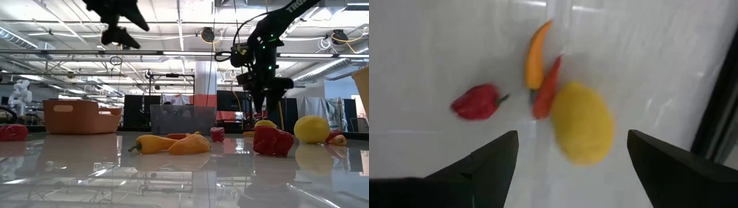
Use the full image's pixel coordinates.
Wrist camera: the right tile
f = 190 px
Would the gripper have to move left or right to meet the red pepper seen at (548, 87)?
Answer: left
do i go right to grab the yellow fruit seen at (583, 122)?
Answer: yes
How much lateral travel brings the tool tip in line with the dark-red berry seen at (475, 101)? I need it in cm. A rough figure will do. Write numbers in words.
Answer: left: seven centimetres
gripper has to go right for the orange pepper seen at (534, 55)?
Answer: no
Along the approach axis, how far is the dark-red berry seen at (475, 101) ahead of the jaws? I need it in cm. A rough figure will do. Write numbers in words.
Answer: five centimetres
